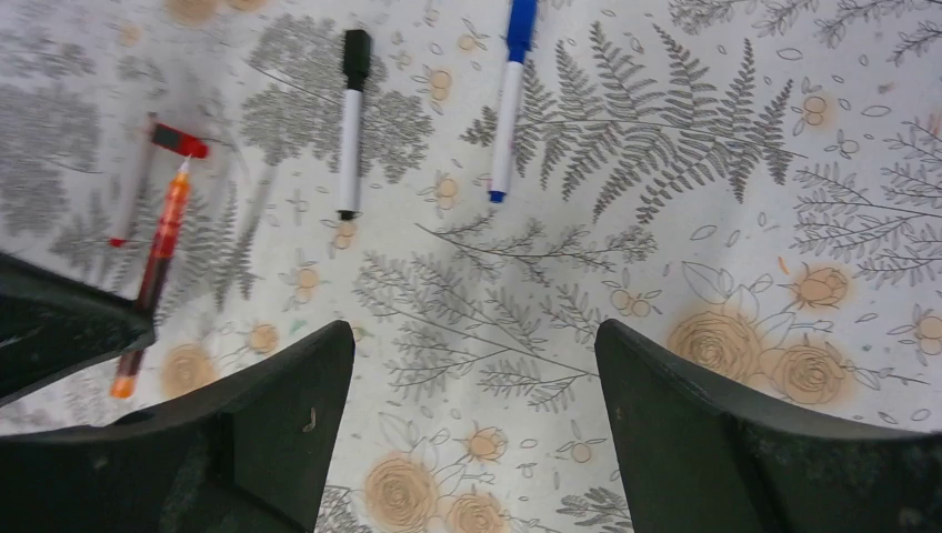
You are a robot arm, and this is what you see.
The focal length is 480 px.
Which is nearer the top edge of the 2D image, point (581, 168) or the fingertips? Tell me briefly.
Point (581, 168) is closer to the top edge than the fingertips.
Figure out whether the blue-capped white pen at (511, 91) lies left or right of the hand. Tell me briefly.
Easy: right.
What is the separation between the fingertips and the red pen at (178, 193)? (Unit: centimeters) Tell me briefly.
16.1 cm from the fingertips.
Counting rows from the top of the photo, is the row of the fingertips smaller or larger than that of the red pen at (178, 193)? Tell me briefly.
The row number is larger for the fingertips.
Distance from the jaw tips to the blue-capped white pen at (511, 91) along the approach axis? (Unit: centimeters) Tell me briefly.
Roughly 14.2 cm ahead of the tips.
